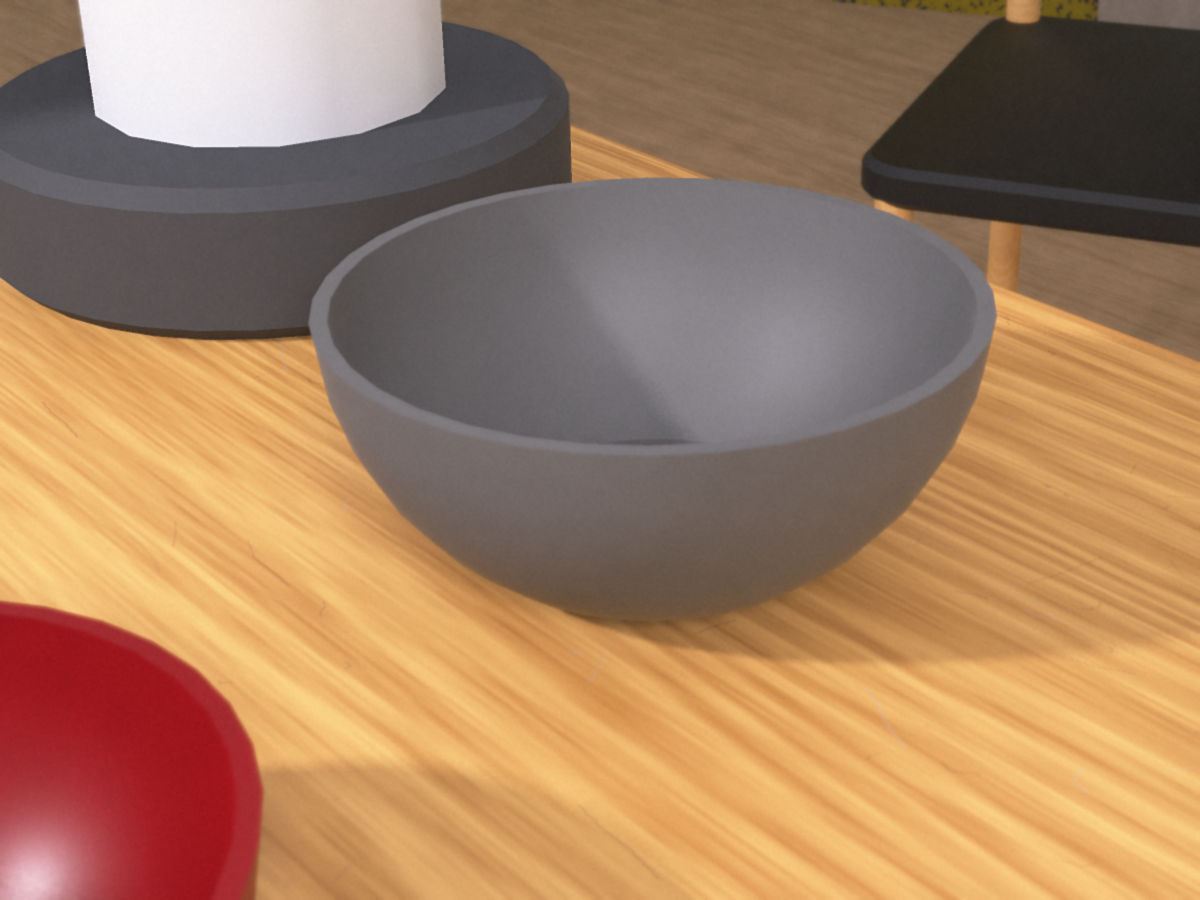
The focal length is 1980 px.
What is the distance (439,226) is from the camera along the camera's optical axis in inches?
14.32

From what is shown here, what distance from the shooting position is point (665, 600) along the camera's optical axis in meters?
0.306

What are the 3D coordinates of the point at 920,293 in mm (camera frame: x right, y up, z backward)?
(57, 28, -351)

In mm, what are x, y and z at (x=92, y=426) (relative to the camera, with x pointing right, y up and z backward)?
(-102, 5, -398)

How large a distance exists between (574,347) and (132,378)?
101mm

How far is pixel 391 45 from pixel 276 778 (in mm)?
206

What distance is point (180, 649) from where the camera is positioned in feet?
1.068

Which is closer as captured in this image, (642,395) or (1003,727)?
(1003,727)

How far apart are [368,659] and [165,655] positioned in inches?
2.87

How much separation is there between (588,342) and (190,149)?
0.116 m

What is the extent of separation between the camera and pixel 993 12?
334.6cm

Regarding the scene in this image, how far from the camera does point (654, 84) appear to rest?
10.040ft

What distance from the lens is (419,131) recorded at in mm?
447

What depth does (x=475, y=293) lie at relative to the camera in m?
0.371

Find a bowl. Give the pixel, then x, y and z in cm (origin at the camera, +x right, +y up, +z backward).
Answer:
[653, 364], at (1.0, 1.6, -38.1)

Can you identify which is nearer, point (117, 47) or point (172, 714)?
point (172, 714)

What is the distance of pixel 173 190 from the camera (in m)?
0.418
